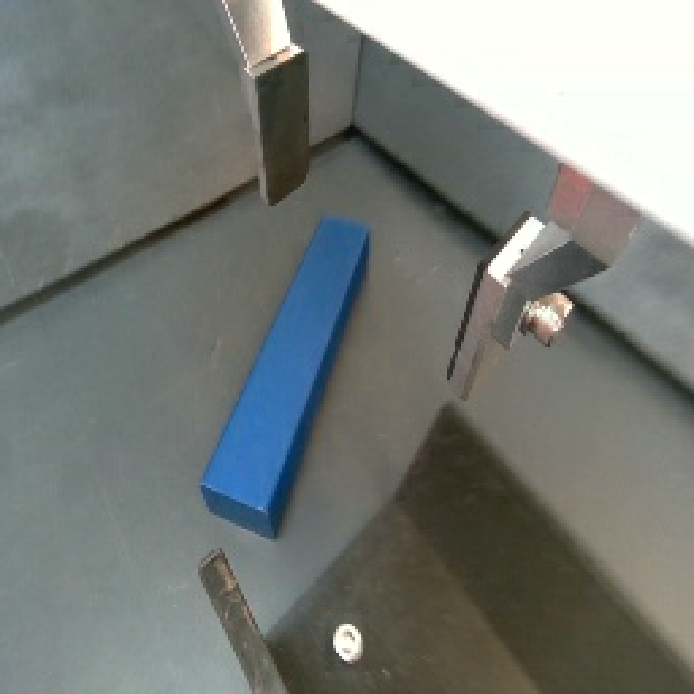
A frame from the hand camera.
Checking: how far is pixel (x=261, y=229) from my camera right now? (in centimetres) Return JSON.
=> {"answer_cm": 29.7}
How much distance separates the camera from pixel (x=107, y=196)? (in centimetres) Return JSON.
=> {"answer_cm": 26.9}
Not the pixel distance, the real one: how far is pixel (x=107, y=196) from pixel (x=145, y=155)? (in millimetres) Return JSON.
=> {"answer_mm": 32}
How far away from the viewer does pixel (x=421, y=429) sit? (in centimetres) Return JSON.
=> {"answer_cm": 21.4}
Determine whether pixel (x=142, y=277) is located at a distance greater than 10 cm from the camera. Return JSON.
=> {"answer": true}
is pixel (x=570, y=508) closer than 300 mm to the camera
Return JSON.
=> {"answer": true}
